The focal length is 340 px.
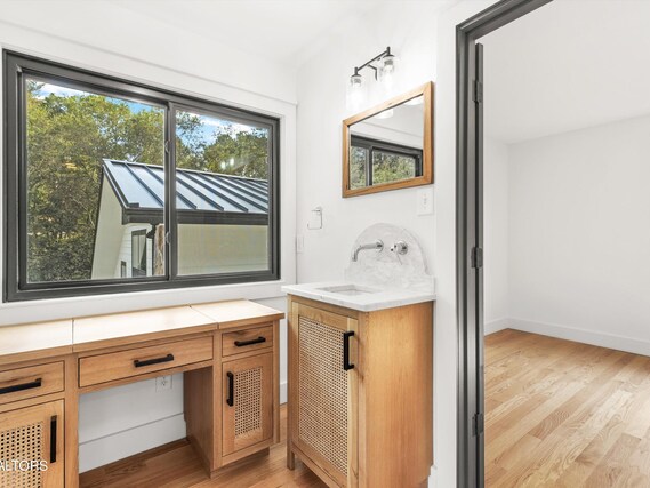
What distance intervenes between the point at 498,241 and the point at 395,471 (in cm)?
381

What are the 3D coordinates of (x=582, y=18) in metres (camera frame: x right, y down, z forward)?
(1.55, -1.37, 2.15)

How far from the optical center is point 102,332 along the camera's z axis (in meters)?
1.58

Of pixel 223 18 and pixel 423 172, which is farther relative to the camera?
pixel 223 18

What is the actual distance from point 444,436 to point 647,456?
133 centimetres

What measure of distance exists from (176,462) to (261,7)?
2.66m

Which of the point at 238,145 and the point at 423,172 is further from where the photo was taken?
the point at 238,145

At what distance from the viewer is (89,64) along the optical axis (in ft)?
6.11

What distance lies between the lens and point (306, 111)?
2584 millimetres

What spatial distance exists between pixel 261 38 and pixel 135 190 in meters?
1.31

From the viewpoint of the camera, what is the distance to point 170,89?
216 centimetres

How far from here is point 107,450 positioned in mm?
1886

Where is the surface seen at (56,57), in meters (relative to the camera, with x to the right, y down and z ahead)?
(-1.44, -0.99, 1.77)

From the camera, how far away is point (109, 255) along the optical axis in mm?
2029

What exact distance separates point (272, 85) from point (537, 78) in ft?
7.20

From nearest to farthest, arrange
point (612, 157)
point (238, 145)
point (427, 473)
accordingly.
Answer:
point (427, 473) → point (238, 145) → point (612, 157)

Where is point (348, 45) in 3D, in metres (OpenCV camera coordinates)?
(0.15, -1.26, 2.19)

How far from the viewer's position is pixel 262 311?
2015 millimetres

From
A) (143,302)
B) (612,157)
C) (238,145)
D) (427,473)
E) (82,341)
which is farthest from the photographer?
(612,157)

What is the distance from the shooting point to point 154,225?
2182 millimetres

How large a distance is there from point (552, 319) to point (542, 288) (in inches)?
15.3

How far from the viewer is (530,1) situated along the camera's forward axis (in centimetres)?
138

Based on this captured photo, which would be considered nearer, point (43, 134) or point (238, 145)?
point (43, 134)
